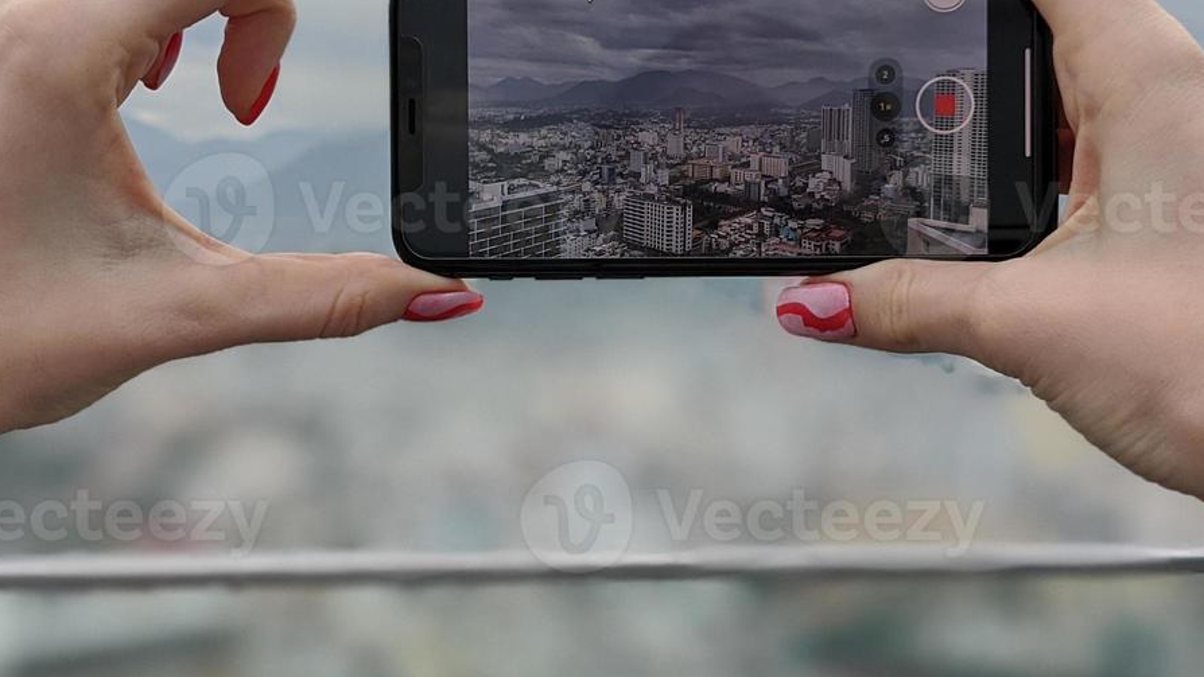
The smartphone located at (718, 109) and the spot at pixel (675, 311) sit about 14.0 centimeters from each other.
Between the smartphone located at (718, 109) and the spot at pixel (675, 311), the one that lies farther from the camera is the spot at pixel (675, 311).
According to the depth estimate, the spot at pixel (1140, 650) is 44.6 centimeters from the camera.
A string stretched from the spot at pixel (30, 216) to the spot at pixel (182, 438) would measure 19.2 centimeters.
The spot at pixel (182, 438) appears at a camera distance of 44.7 centimeters.
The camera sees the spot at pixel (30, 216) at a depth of 26.8 centimeters.
